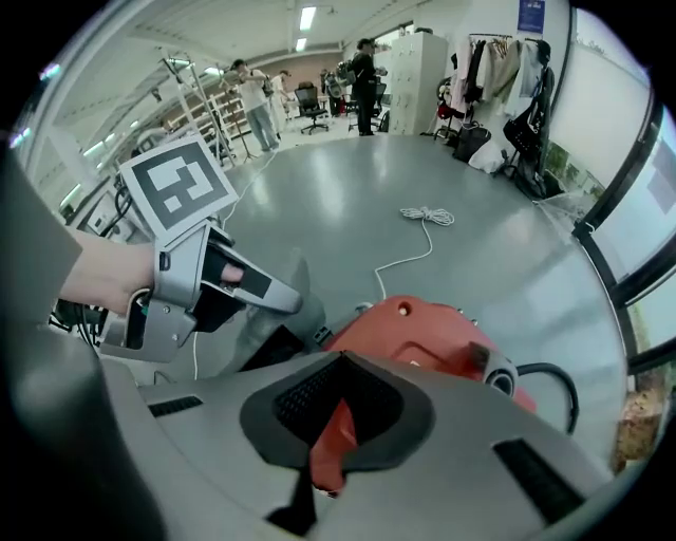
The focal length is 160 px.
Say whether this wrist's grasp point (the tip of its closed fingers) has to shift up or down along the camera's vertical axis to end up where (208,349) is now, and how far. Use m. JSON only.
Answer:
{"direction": "down", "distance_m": 0.244}

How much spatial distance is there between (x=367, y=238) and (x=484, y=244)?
63.2 centimetres

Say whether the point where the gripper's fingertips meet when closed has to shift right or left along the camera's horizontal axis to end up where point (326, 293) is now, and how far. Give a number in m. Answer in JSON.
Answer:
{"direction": "left", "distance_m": 0.049}

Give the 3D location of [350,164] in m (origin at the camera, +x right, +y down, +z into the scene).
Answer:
(0.068, -0.901, 1.169)

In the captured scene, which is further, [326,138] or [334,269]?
[326,138]

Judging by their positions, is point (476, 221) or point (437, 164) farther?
point (437, 164)

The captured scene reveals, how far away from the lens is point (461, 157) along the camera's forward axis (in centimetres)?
121.6

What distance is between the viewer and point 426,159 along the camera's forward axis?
3.974ft

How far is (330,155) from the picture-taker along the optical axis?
130.7cm

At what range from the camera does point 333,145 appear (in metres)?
1.486

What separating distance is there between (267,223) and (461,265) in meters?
1.005

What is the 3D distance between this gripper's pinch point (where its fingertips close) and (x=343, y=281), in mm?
510

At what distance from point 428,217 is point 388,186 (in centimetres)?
36.9

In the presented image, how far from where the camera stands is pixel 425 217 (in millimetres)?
752

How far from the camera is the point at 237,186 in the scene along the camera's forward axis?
3.864 ft

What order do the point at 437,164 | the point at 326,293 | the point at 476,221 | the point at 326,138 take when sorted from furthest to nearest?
the point at 326,138
the point at 437,164
the point at 476,221
the point at 326,293

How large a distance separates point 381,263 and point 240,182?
148.6 centimetres

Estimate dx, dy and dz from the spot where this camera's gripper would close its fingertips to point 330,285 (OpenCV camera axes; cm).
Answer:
(-3.8, -0.6, 50.2)

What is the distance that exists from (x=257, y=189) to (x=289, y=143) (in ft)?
8.283

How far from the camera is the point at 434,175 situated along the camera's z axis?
1.031 metres

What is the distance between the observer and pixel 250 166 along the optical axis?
4.635ft

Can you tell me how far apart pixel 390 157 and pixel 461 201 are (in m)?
0.751

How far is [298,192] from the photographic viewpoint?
97.7cm

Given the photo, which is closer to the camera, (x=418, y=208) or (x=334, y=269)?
(x=334, y=269)

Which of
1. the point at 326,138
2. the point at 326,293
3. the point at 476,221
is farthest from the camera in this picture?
the point at 326,138

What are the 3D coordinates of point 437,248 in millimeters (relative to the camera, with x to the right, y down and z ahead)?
(441, -114, 669)

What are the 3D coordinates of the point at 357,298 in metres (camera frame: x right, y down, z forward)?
(0.057, 0.091, 0.575)
